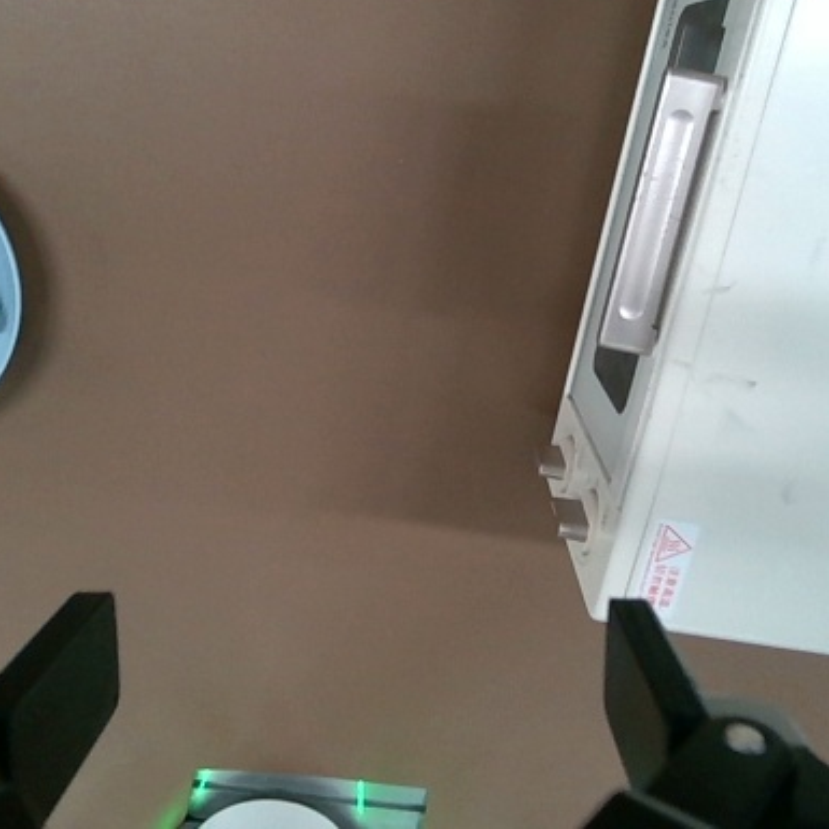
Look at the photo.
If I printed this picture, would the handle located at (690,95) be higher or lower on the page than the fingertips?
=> higher
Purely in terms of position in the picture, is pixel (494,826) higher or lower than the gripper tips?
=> lower
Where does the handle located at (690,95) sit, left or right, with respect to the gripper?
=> right
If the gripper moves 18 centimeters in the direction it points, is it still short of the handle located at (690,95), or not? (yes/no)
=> yes
